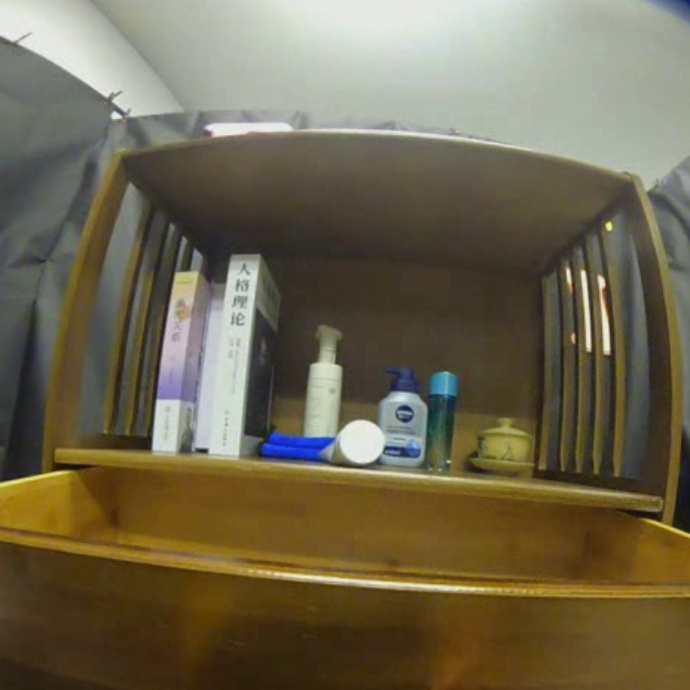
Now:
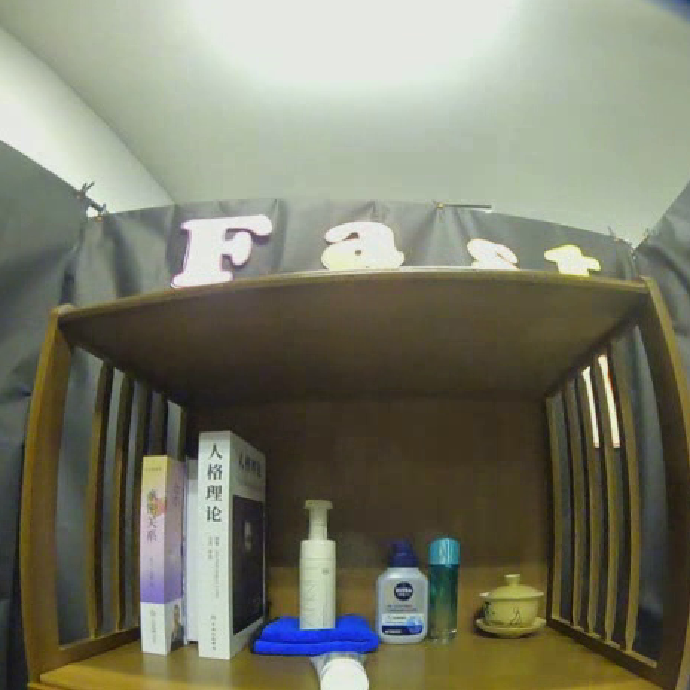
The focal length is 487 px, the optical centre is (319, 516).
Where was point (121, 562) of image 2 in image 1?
[139, 376]
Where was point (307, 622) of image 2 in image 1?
[311, 432]
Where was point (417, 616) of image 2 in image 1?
[415, 439]
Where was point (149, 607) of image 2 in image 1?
[165, 404]
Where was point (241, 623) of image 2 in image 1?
[250, 431]
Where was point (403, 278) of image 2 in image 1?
[424, 142]
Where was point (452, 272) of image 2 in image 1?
[467, 144]
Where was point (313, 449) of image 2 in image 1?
[325, 299]
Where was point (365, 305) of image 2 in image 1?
[387, 164]
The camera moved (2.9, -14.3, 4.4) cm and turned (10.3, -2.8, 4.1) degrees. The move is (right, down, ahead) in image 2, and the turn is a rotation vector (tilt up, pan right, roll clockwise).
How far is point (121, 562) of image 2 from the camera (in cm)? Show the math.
Same point in image 1: (139, 376)
Lens distortion: too large to triangulate
Depth by eye: about 51.0 cm
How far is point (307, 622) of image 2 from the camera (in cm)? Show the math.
Same point in image 1: (311, 432)
Lens distortion: too large to triangulate
Depth by eye: about 55.8 cm
